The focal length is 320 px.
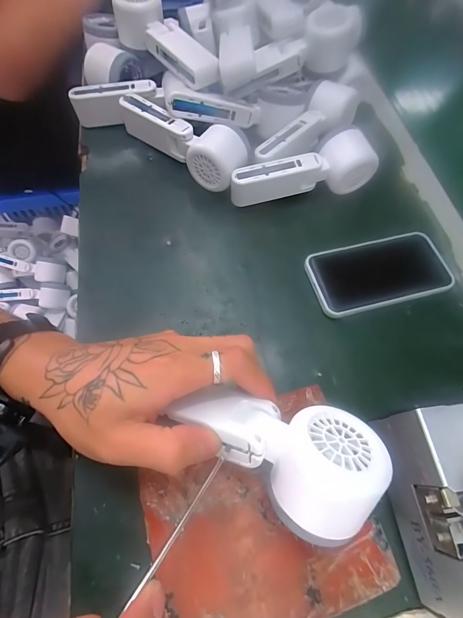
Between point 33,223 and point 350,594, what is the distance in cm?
88.8

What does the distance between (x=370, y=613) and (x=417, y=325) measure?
0.237 meters

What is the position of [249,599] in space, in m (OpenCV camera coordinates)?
(0.010, 0.171, 0.190)

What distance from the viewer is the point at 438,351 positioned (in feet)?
1.022

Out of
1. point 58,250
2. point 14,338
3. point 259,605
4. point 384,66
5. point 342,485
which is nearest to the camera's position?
point 342,485

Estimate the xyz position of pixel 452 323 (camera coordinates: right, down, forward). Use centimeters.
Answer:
(22.3, 1.5, 32.5)

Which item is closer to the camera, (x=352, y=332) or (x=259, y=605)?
(x=259, y=605)

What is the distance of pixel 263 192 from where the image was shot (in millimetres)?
361

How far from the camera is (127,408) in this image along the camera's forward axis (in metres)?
0.184

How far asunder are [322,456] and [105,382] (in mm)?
129

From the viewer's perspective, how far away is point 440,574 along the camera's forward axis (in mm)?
205

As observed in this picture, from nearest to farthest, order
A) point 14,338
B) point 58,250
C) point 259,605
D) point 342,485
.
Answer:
point 342,485, point 259,605, point 14,338, point 58,250

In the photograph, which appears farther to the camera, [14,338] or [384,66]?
[384,66]

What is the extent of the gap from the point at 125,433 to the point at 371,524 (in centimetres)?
17.1

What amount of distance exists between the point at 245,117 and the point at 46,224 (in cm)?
61.9

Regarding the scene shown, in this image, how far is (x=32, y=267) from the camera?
678 mm

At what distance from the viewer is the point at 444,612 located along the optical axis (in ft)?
0.654

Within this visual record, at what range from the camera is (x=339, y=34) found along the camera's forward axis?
0.371 m

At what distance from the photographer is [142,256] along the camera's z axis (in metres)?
0.337

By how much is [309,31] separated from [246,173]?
0.583 ft

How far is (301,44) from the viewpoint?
0.369 meters

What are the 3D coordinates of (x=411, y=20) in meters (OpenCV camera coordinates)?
(0.490, -0.781, 0.875)

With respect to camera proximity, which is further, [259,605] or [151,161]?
[151,161]
